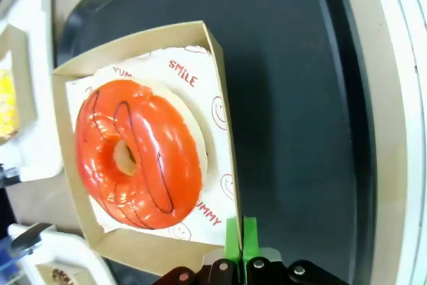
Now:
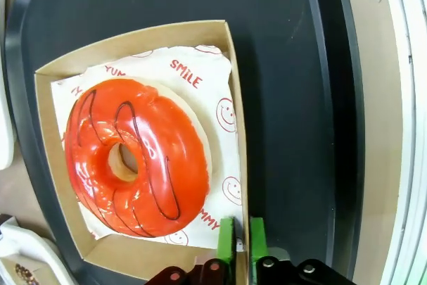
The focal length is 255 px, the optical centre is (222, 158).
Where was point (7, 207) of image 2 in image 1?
[49, 216]
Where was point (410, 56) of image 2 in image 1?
[415, 67]
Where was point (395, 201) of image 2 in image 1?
[405, 188]
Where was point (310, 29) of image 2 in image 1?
[327, 52]
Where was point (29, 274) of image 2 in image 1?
[68, 279]
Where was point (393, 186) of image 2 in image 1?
[402, 176]
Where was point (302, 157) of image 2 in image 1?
[326, 154]
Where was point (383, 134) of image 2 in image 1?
[390, 132]
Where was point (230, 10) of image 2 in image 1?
[264, 39]
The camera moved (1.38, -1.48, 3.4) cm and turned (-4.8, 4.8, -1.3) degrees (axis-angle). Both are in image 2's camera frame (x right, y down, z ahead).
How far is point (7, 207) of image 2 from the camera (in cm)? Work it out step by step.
Match in image 1: (49, 216)
Lens distortion: too large to triangulate
Depth ≈ 26.1 cm
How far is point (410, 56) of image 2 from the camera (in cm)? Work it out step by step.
Match in image 1: (415, 67)
Lens distortion: too large to triangulate
Depth ≈ 20.5 cm
